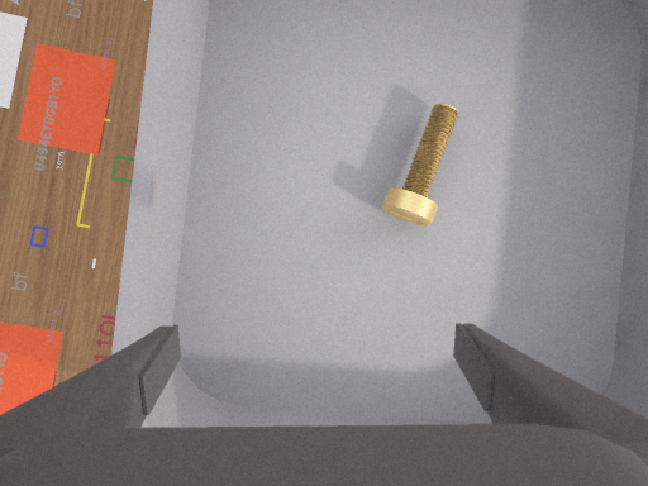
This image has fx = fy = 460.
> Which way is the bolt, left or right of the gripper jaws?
right
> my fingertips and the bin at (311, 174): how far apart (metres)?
0.155 m
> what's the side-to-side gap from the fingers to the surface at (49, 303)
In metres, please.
left 0.152 m
